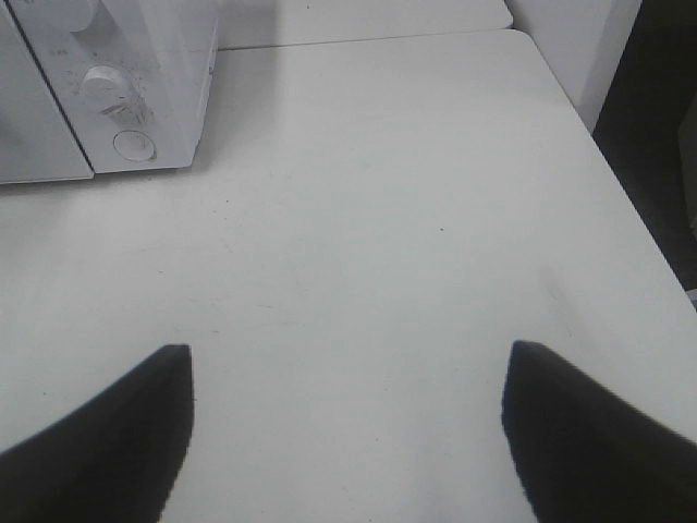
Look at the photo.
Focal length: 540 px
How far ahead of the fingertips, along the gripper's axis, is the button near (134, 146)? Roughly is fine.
about 403 millimetres

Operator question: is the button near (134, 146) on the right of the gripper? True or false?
false

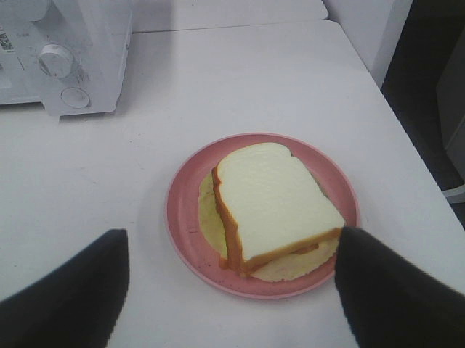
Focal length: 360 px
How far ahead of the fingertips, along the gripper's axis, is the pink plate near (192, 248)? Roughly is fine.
about 229 millimetres

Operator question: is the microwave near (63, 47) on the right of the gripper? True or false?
false

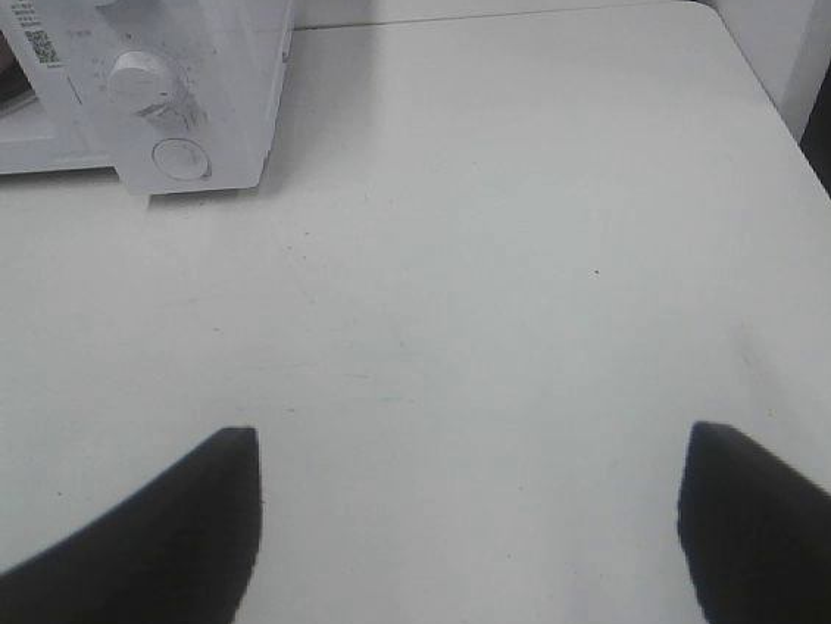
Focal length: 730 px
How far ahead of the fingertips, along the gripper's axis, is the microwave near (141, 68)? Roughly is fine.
about 354 millimetres

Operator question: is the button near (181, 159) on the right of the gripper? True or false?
false

